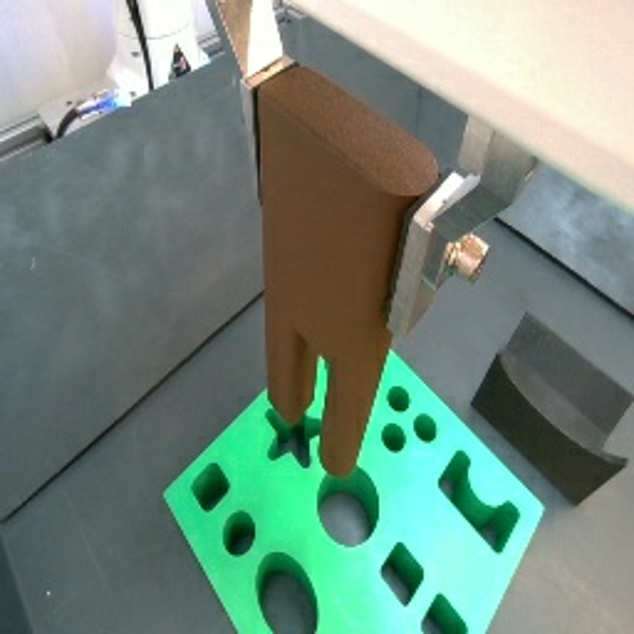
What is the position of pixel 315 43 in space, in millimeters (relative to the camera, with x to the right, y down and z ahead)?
(8, -274, 509)

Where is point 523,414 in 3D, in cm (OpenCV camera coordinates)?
(21.2, 7.0, 38.0)

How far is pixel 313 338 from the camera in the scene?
17.8 centimetres

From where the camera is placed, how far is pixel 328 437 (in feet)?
0.705

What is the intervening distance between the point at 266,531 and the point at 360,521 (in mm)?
98

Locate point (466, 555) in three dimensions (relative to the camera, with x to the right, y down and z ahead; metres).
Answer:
(0.126, 0.143, 0.309)

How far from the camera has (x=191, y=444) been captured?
15.91 inches

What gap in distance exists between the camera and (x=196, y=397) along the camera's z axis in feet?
1.413

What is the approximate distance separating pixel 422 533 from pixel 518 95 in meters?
0.303

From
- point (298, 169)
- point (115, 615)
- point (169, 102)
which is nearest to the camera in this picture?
point (298, 169)

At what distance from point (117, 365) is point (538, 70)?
16.76 inches

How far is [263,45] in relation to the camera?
141 millimetres

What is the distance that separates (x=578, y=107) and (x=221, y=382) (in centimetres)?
41.3

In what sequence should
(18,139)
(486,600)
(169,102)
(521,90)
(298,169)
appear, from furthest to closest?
(18,139) → (169,102) → (486,600) → (298,169) → (521,90)

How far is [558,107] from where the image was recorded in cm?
6.4

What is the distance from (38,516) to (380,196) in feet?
1.351

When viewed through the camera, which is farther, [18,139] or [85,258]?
[18,139]

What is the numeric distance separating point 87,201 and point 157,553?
26.4 centimetres

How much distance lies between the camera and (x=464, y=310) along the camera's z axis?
49.8 centimetres

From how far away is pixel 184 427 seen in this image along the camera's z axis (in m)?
0.413

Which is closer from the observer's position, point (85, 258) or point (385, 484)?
point (385, 484)

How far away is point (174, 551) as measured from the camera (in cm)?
35.4

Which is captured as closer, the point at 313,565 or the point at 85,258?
the point at 313,565
